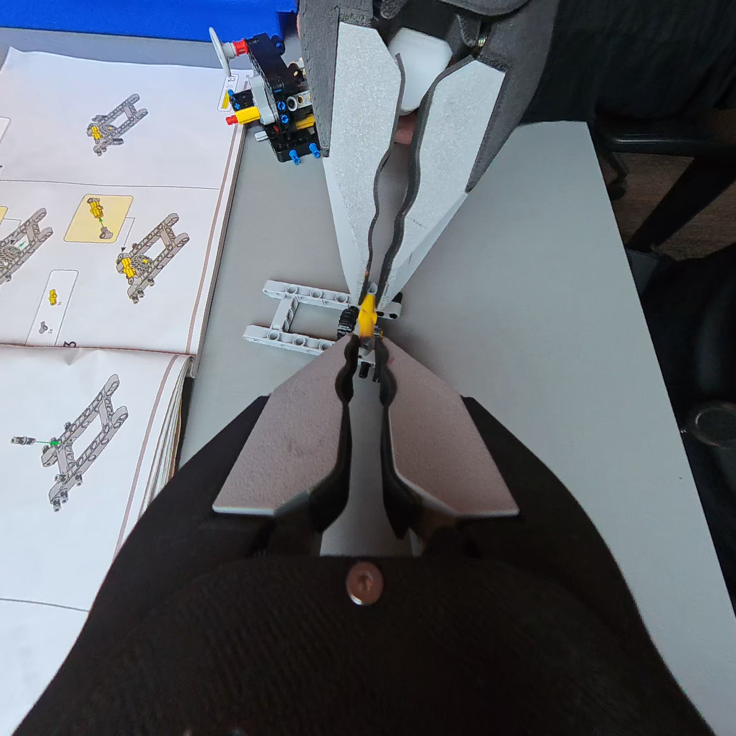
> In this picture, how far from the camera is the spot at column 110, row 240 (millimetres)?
Measured from the camera, the spot at column 110, row 240 is 200 mm away.
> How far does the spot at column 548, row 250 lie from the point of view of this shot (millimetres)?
The spot at column 548, row 250 appears at a camera distance of 217 mm.
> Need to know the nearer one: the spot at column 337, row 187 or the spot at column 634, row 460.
Of the spot at column 337, row 187 and the spot at column 634, row 460, the shallower in depth is the spot at column 337, row 187.
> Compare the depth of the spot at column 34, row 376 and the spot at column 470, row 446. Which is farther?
Between the spot at column 34, row 376 and the spot at column 470, row 446, the one lying at greater depth is the spot at column 34, row 376.
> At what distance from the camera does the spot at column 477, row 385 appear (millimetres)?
The spot at column 477, row 385 appears at a camera distance of 183 mm.
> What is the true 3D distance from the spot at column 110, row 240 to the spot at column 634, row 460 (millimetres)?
The straight-line distance between the spot at column 110, row 240 and the spot at column 634, row 460 is 344 mm.
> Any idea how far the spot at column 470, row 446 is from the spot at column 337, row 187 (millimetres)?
Measured point to point, the spot at column 470, row 446 and the spot at column 337, row 187 are 115 mm apart.
